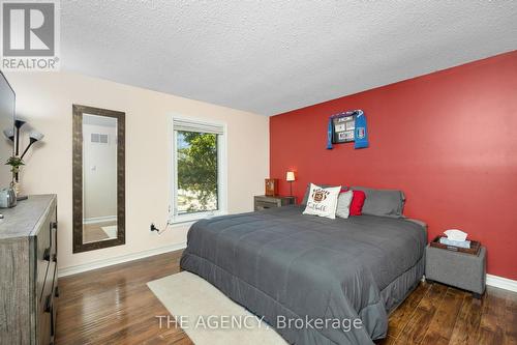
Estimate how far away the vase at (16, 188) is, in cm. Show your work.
Opposite edges: (15, 180), (17, 197)
Actual size ≈ 13.8 cm
Apparent size = √((17 - 15)² + (197 - 180)²) = 17 px
Focal length ≈ 230 px
Distance from the camera = focal length · actual size / apparent size = 230 · 13.8 / 17 = 186.7 cm
